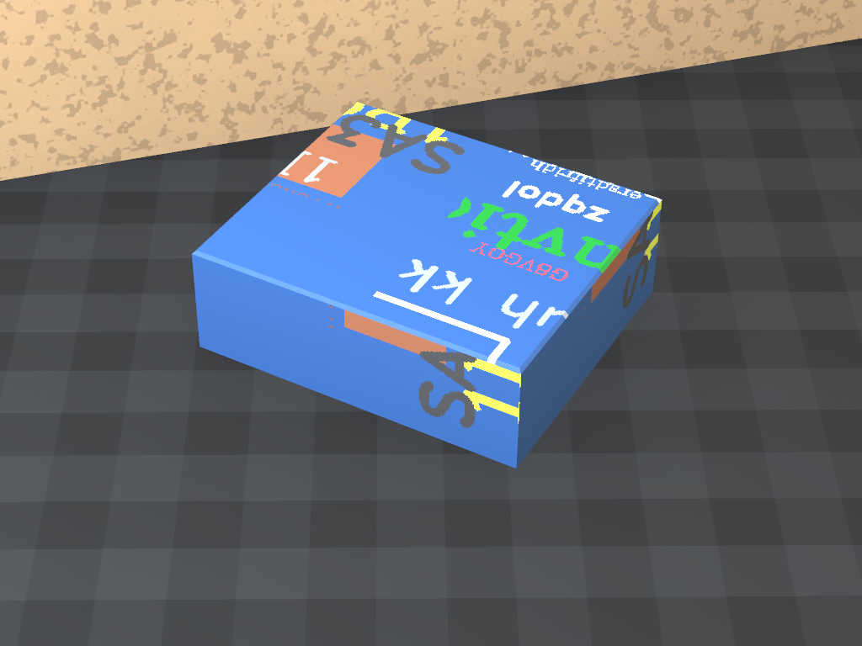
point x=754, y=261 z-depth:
489 mm
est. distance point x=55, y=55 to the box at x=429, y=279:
122 mm
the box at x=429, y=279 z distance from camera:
436 mm
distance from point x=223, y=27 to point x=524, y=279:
117 mm
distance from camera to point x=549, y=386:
432 mm
